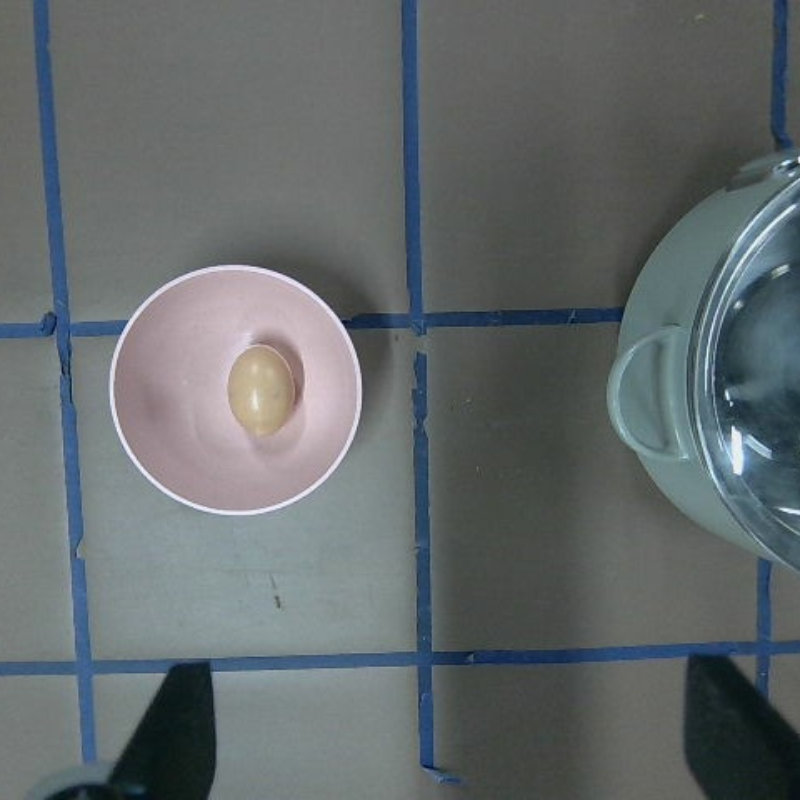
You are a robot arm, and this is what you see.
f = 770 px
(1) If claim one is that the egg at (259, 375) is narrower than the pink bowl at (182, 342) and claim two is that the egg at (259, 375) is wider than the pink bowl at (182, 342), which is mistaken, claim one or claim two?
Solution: claim two
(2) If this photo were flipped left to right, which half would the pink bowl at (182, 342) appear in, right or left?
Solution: right
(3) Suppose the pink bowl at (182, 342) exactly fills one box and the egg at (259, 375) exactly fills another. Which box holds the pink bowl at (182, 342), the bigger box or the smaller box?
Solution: the bigger box
